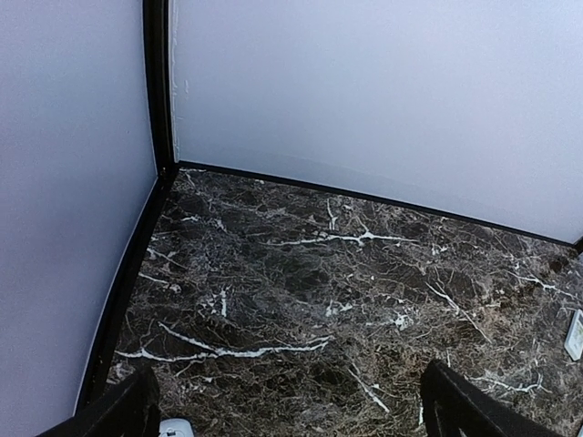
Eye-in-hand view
Prompt: The point at (399,231) is how far from the camera? In cm, please. Reply in plain English.
Response: The depth of the point at (399,231) is 55.3 cm.

Prompt: Is the point at (342,252) or is the point at (210,401) the farther one from the camera? Reply in plain English.
Response: From the camera's viewpoint, the farther of the point at (342,252) and the point at (210,401) is the point at (342,252).

Prompt: camera to the point at (444,70) distance pls
In cm, please. Reply in plain English.
Response: The distance from the camera to the point at (444,70) is 40.7 cm.

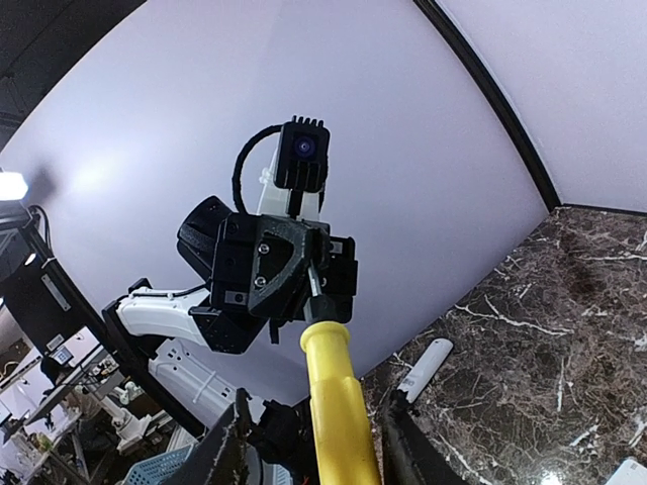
Prompt: The point at (424,267) is how far from the camera? In cm, please. Reply in plain English.
Response: The depth of the point at (424,267) is 70.9 cm.

Prompt: camera to the point at (359,191) distance pls
In cm, please. Reply in plain English.
Response: The distance from the camera to the point at (359,191) is 67.3 cm.

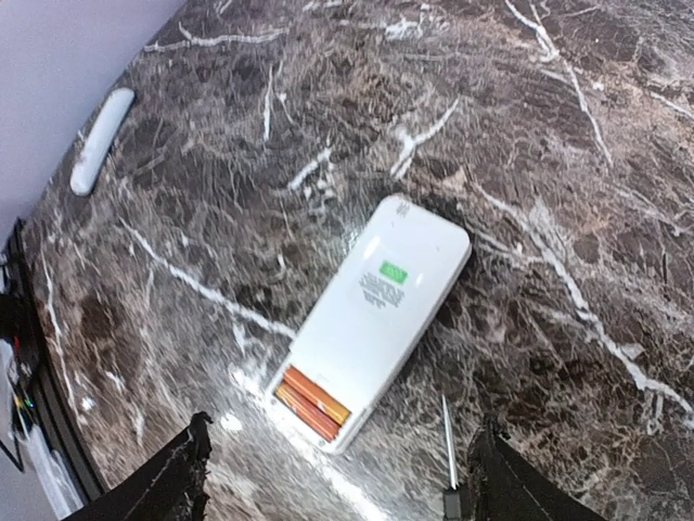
Prompt: The point at (40,249) is how far from the camera? In cm, please. Reply in plain English.
Response: The depth of the point at (40,249) is 39.2 cm.

Prompt: camera to the point at (204,80) distance pls
In cm, please. Reply in plain English.
Response: The distance from the camera to the point at (204,80) is 33.6 cm.

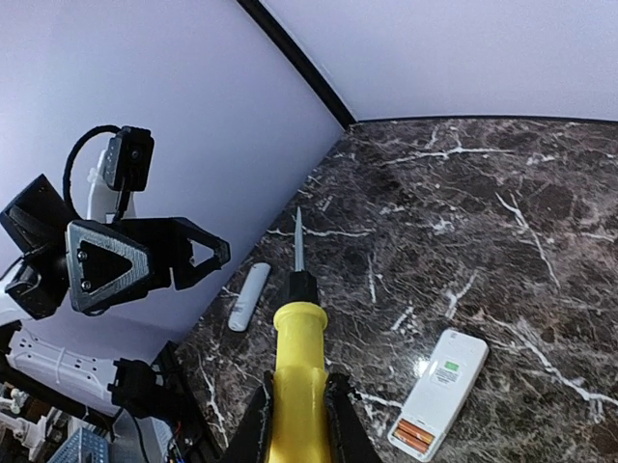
Prompt: The point at (376,13) is how far from the camera? In cm, please. Reply in plain English.
Response: The depth of the point at (376,13) is 50.0 cm.

Prompt: camera to the point at (378,179) distance pls
In cm, please. Reply in plain English.
Response: The distance from the camera to the point at (378,179) is 59.7 cm.

